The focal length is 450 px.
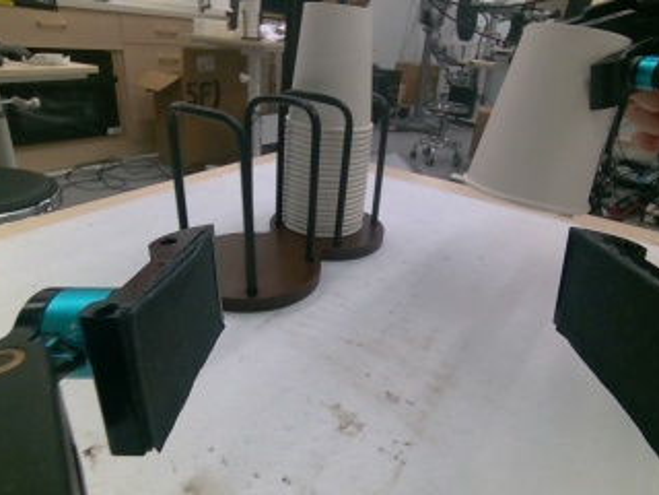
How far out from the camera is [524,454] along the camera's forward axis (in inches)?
8.39

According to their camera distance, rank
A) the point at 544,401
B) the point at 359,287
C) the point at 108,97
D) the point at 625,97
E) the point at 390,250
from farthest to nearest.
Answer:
the point at 108,97, the point at 390,250, the point at 359,287, the point at 544,401, the point at 625,97

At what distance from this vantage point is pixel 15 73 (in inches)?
50.24

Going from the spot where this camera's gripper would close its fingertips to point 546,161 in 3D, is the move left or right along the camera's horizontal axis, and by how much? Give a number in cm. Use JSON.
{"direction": "right", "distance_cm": 10.0}

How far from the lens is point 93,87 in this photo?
8.425ft

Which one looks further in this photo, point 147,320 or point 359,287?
point 359,287

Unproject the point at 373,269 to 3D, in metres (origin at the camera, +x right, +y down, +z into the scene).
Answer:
(0.037, 0.018, 0.375)

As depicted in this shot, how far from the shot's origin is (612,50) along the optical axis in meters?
0.211

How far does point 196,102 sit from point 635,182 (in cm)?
245.0

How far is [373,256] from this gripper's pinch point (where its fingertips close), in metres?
0.284

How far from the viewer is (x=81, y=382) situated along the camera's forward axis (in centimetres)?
23.9

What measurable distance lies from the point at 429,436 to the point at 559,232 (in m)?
0.355

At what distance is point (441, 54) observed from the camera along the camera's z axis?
4.069 metres

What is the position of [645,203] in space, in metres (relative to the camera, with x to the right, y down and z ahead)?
(1.714, -0.241, 2.336)

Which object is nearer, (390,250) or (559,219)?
(390,250)

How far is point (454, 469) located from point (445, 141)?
3.594 meters

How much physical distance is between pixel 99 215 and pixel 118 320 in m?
0.420

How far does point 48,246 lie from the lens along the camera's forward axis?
37.0cm

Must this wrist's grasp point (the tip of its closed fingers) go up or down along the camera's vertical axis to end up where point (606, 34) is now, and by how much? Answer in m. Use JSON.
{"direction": "up", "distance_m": 0.111}

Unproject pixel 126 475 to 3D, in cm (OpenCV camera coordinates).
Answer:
(-8.6, 9.7, 19.2)

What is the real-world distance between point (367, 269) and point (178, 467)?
217mm

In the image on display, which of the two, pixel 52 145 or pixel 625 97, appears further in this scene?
pixel 52 145

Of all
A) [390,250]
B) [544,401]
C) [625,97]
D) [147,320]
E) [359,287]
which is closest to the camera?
[147,320]

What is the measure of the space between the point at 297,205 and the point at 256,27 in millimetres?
2183

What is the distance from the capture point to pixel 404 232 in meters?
0.450

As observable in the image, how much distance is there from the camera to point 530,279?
377 mm

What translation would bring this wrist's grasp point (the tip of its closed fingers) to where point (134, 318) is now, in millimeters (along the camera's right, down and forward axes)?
(-41, 2, -52)
